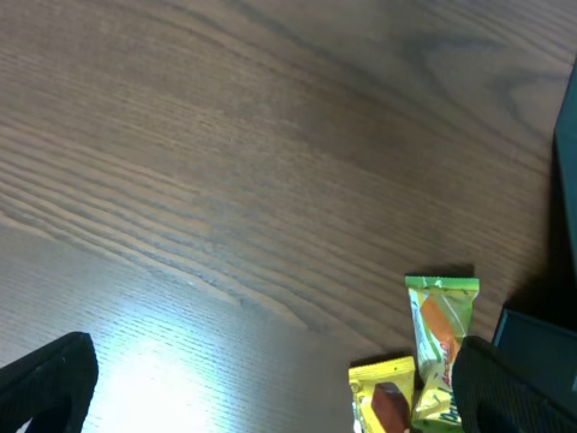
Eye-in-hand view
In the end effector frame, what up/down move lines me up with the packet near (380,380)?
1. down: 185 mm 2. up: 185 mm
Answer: 1.
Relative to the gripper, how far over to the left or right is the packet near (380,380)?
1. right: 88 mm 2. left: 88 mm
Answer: 1.
